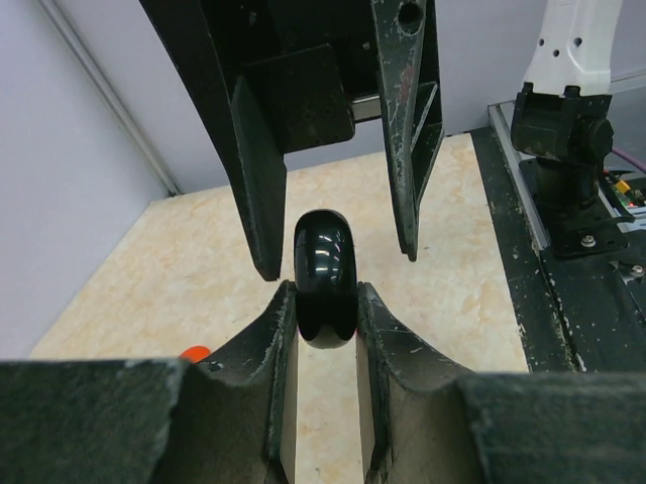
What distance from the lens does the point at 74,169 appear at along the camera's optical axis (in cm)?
73.0

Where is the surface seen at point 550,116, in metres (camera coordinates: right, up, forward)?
(0.224, 0.127, 0.393)

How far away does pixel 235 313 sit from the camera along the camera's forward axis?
531 millimetres

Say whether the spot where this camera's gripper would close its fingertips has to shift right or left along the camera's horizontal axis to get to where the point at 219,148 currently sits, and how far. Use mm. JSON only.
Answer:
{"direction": "left", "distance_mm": 41}

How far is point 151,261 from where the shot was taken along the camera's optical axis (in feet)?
2.307

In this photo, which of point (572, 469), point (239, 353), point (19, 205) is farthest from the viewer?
point (19, 205)

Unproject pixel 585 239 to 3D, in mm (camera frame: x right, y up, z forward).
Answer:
(279, 4, 422)

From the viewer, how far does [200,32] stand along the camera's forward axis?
0.136 meters

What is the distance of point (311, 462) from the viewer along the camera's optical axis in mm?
351

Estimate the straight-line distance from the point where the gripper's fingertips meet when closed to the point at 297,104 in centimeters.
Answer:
8.9

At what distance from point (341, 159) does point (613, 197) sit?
445 millimetres

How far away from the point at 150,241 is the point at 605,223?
0.732 m

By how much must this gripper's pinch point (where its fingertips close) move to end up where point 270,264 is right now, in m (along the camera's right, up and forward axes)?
(-0.023, 0.011, 0.002)

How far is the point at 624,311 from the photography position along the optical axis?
0.358 metres

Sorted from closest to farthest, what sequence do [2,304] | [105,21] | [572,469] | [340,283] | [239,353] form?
1. [572,469]
2. [239,353]
3. [340,283]
4. [2,304]
5. [105,21]

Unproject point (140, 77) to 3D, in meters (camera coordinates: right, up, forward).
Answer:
(-0.377, 0.333, 0.786)

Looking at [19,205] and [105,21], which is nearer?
[19,205]

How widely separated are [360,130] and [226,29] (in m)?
0.650

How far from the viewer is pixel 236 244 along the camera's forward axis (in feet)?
2.158

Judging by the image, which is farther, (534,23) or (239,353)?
(534,23)

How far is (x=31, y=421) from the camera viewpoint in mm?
32

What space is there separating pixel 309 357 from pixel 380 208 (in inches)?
10.49

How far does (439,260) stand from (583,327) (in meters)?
0.168

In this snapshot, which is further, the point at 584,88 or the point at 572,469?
the point at 584,88

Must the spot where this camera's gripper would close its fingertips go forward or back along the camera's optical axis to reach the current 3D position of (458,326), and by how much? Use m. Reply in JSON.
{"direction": "forward", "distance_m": 0.258}

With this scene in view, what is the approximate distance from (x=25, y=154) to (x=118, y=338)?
0.355m

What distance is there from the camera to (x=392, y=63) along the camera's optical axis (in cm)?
12.9
